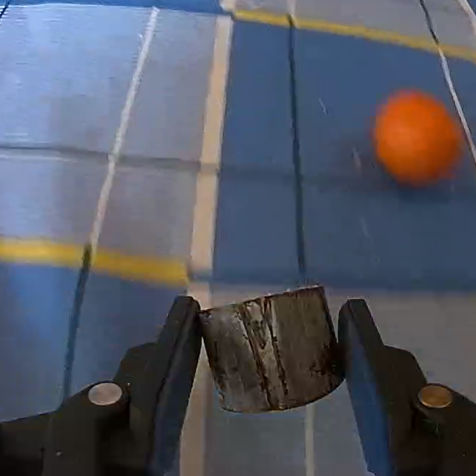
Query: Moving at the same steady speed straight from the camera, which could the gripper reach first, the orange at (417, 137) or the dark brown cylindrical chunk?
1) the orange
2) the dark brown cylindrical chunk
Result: 2
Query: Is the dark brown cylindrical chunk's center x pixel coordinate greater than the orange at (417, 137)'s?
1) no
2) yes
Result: 1
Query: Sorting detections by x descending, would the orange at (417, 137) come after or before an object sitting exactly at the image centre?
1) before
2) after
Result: 1
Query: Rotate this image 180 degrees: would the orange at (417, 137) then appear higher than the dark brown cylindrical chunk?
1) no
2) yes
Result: 1
